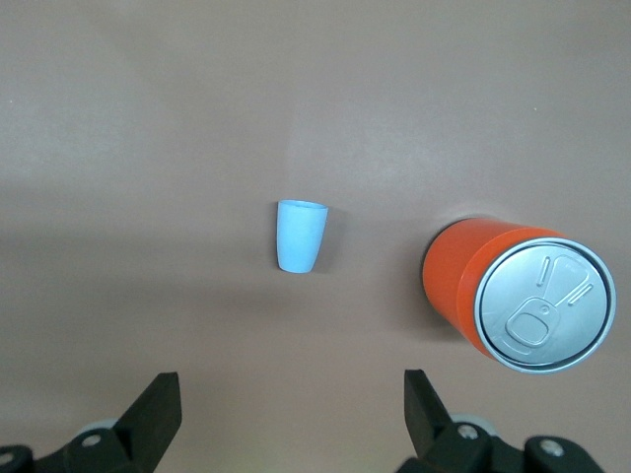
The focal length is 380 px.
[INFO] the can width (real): 0.168 m
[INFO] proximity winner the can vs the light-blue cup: the can
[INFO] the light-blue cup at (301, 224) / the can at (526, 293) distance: 0.309 m
